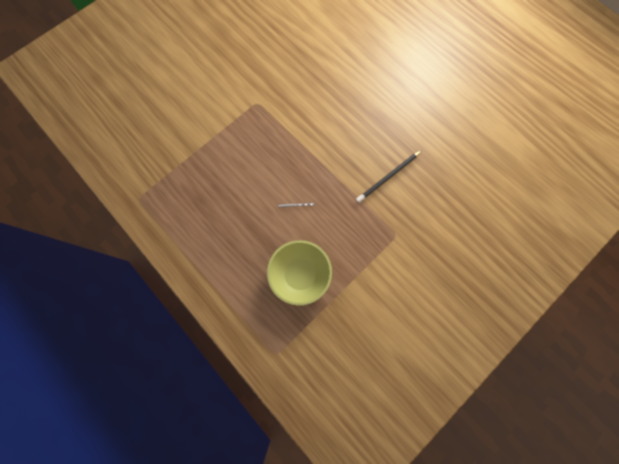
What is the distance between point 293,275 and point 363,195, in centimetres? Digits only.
16
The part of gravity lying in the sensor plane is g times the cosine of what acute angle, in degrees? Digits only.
76
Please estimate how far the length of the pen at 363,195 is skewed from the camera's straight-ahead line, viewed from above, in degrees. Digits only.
52
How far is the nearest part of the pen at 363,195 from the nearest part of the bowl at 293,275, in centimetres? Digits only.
10
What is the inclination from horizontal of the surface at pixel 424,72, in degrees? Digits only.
0
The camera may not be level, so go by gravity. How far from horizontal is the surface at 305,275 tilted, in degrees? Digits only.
0
